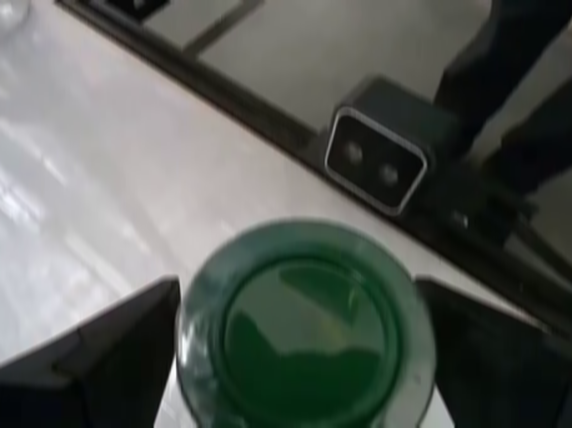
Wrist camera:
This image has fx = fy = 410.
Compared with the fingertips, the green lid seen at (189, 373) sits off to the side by 0.024 metres left.
